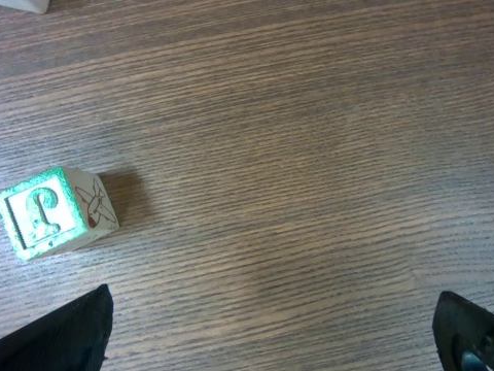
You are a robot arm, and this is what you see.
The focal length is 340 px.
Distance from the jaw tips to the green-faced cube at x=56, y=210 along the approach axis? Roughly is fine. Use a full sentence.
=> Depth-wise, along the approach, the green-faced cube at x=56, y=210 lies in front of the fingers by 0.04 m.
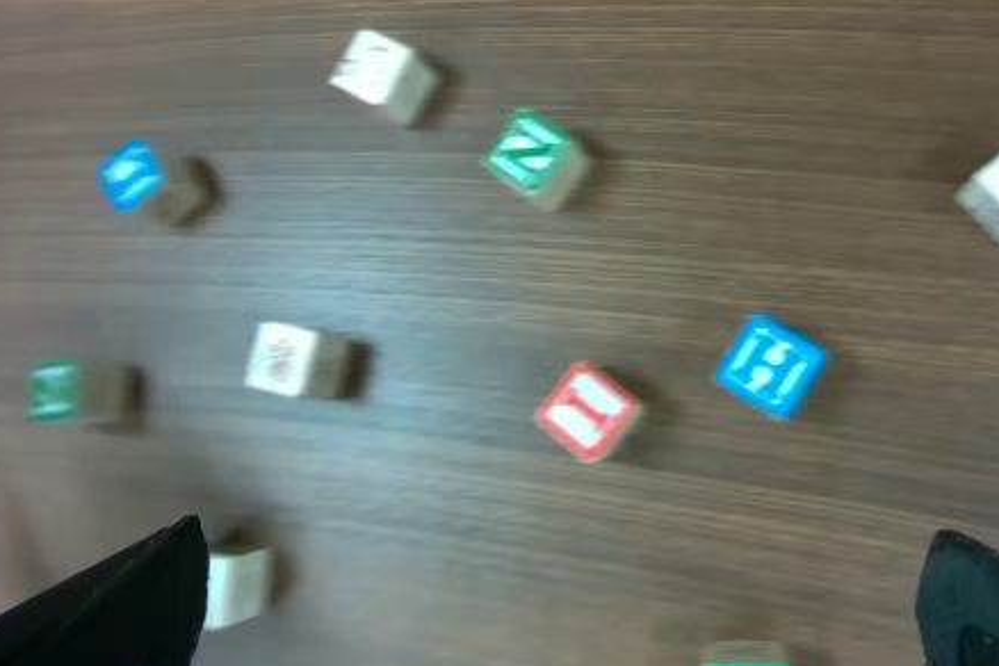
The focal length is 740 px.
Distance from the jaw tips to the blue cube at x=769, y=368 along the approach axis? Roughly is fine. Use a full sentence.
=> Depth-wise, along the approach, the blue cube at x=769, y=368 lies in front of the fingers by 0.17 m.
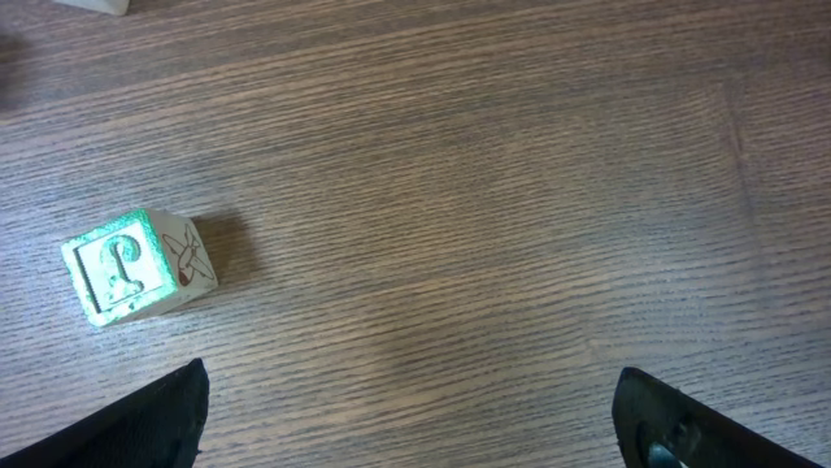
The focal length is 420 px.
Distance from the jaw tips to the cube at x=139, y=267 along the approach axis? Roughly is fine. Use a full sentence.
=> Depth-wise, along the approach, the cube at x=139, y=267 lies in front of the fingers by 0.04 m.
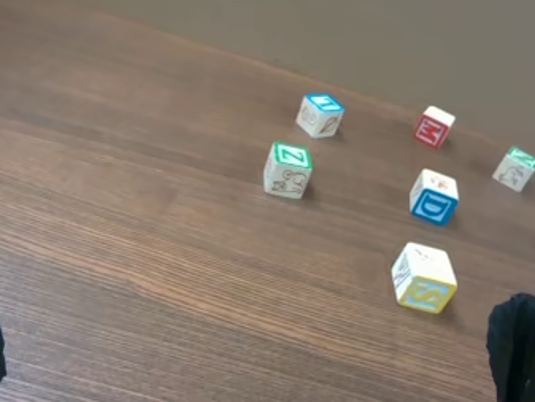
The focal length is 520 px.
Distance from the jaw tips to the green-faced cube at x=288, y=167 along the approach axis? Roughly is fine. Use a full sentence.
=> Depth-wise, along the approach, the green-faced cube at x=288, y=167 lies in front of the fingers by 0.27 m.
